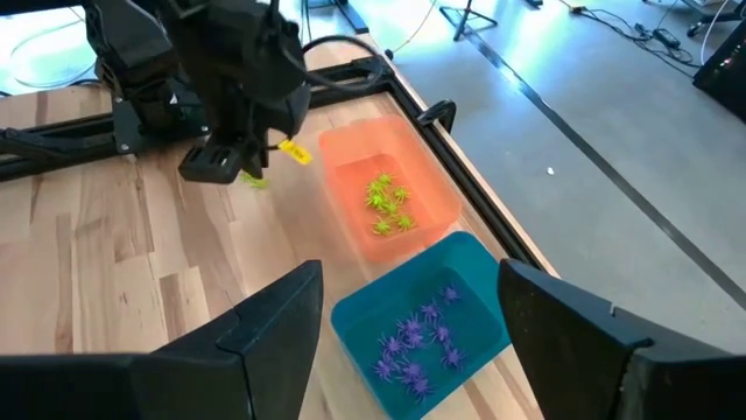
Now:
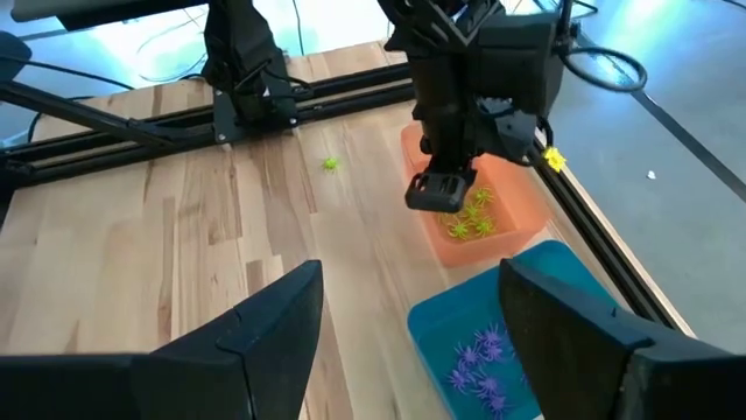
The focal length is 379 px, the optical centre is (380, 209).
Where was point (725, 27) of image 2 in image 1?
[597, 43]
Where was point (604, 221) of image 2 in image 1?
[505, 211]
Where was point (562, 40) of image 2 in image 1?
moved
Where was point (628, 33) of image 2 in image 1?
[524, 45]
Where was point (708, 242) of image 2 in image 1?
[597, 226]
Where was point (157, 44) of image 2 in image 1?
[38, 45]
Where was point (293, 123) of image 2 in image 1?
[204, 130]
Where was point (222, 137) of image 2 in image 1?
[124, 147]
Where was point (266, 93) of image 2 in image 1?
[173, 101]
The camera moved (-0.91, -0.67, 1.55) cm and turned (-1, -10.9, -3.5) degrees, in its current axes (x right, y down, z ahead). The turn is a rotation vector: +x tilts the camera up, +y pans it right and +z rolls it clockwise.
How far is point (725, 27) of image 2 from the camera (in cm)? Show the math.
In image 1: (597, 43)
Lens distortion: small
Corrected for the turn = (597, 43) rotated by (1, 10.9, 3.5) degrees = (721, 28)
Disparity in x = 721 - 725 = -4 px, too small to triangulate
Depth ~ 219.2 cm
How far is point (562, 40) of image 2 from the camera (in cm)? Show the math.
In image 1: it moved, so can't triangulate
Depth ~ 28.8 cm
